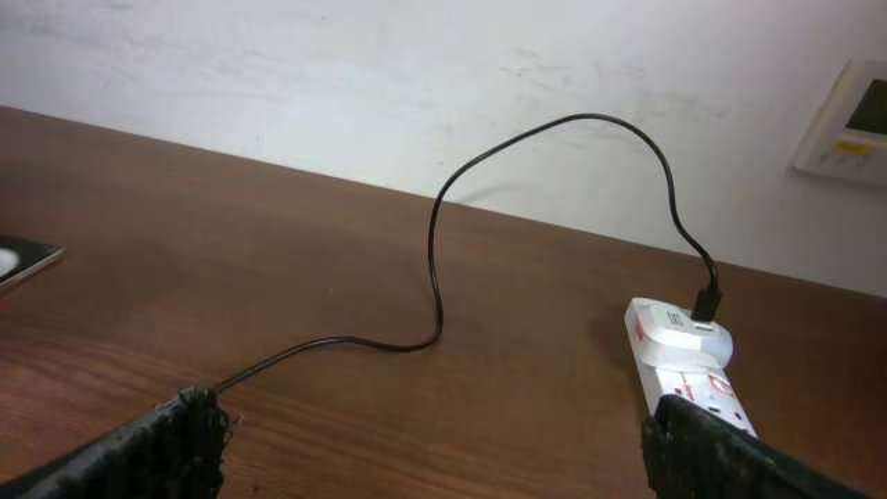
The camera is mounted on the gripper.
Projected onto the approach axis, the distance from the fingertips to the phone @ (25,255) comes to 0.265 meters.
To center on the phone @ (25,255), the arm must translate left.
